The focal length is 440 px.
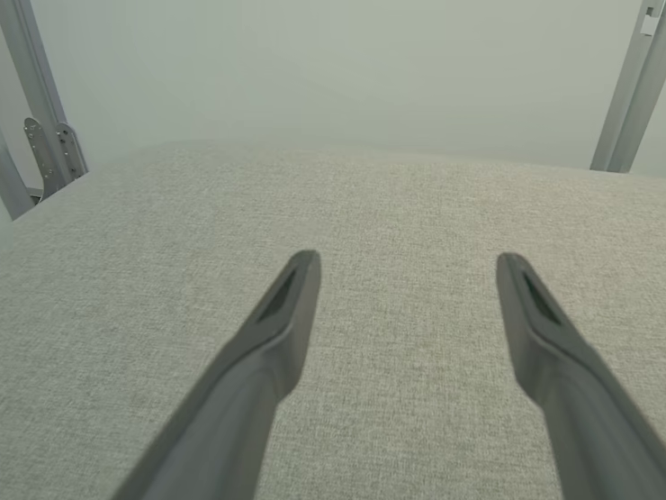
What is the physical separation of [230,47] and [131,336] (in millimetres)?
622

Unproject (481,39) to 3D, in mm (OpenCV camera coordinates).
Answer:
(231, -326, 635)

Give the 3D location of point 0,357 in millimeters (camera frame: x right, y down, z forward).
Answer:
(-173, 56, 249)

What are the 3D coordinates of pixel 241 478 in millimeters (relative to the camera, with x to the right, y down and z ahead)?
(-13, 34, 68)

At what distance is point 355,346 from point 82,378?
0.453 feet

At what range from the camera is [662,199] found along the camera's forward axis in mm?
357

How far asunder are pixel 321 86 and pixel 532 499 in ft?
2.265

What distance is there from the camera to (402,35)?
0.662 meters

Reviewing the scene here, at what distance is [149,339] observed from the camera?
25.1 centimetres

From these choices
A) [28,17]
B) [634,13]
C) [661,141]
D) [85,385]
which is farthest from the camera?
[28,17]

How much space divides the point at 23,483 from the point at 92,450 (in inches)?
1.07

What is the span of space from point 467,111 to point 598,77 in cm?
20.7

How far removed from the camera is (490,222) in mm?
322

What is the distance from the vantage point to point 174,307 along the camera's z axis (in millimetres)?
268

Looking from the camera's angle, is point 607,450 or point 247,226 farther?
point 247,226

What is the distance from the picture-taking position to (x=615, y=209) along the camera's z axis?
0.337 meters

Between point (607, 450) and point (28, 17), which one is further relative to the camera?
point (28, 17)

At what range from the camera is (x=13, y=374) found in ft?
0.785

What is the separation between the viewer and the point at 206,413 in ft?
0.223

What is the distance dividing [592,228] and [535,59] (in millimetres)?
440

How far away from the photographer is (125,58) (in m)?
0.796

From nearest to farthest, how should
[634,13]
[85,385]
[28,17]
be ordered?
1. [85,385]
2. [634,13]
3. [28,17]

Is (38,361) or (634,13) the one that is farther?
(634,13)
